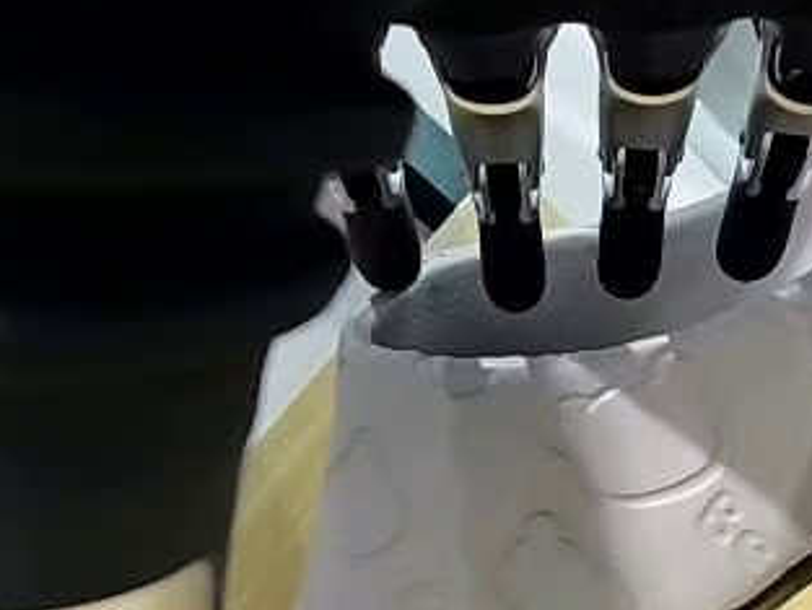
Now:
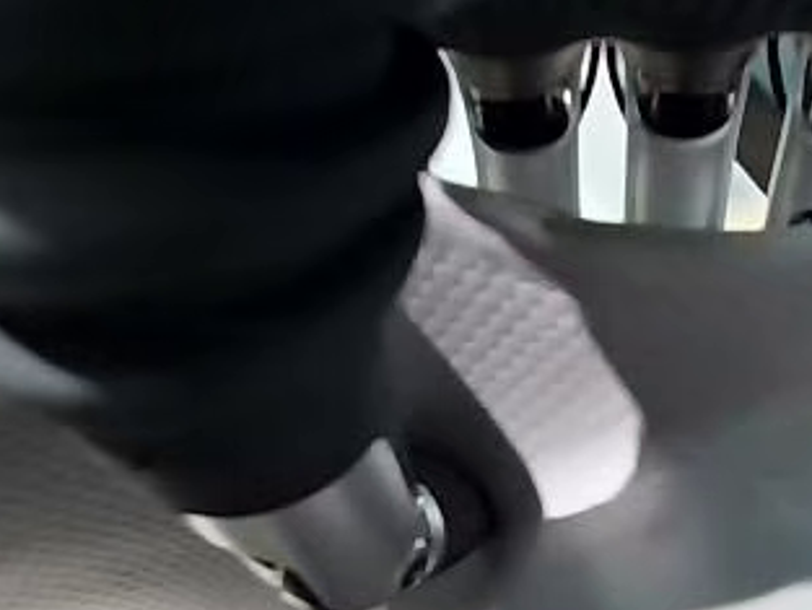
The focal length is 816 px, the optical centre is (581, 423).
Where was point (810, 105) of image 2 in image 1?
on the gripper
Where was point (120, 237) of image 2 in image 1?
on the gripper
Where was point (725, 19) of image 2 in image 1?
on the gripper
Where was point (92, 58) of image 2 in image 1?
on the gripper
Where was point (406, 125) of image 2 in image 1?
on the gripper
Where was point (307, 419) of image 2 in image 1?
on the gripper
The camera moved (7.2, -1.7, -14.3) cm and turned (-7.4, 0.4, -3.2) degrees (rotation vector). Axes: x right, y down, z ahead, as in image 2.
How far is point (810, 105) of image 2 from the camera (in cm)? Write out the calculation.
Match in image 1: it moves with the camera, so can't triangulate
Depth by eye ~ 11.7 cm
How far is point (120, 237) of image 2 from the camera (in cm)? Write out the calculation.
Match in image 1: it moves with the camera, so can't triangulate
Depth by eye ~ 5.3 cm
